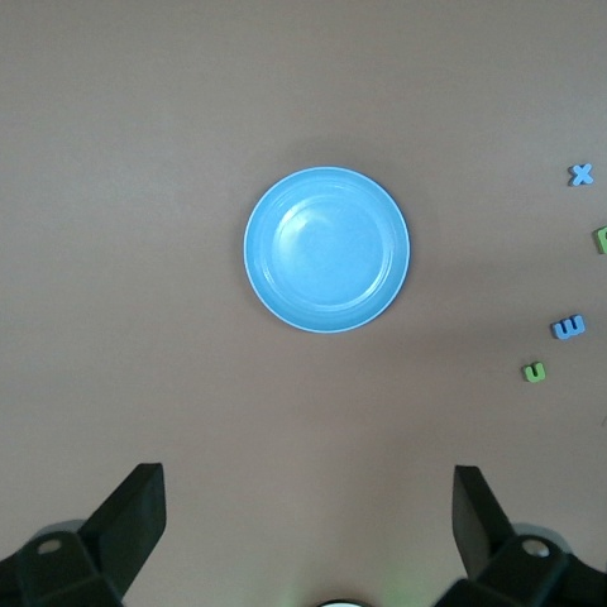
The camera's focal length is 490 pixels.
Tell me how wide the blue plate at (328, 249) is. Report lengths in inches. around 7.8 in
